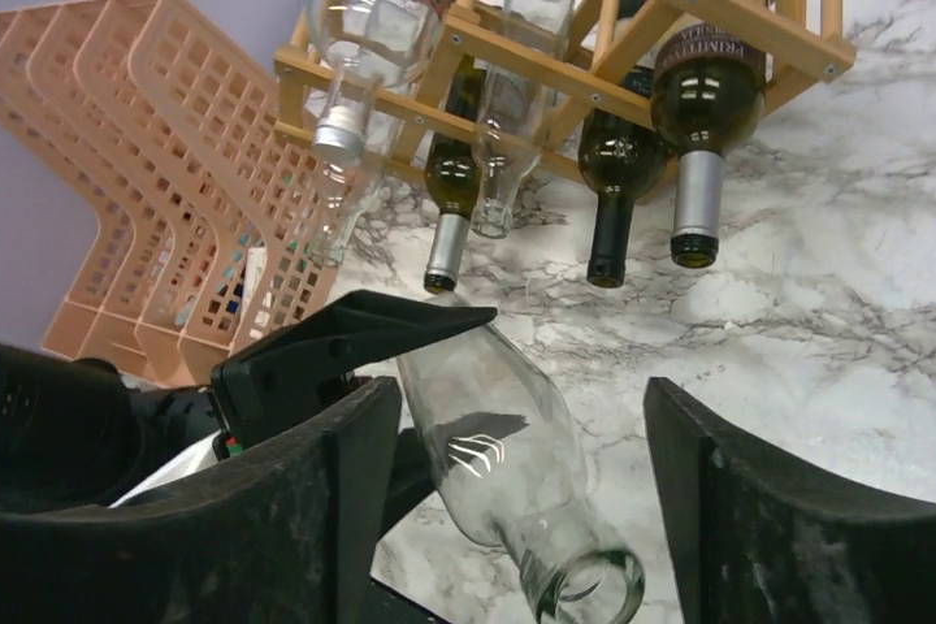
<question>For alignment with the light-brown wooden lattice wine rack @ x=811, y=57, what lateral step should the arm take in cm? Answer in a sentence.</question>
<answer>The side-to-side move that centers the gripper on the light-brown wooden lattice wine rack is 16.6 cm to the right.</answer>
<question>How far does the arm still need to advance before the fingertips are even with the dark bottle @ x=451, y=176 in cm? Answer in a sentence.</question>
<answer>The forward distance from the fingertips along the gripper's pointing direction to the dark bottle @ x=451, y=176 is 33.6 cm.</answer>
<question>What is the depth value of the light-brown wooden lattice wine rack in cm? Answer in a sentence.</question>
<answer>The light-brown wooden lattice wine rack has a depth from the camera of 33.6 cm.</answer>
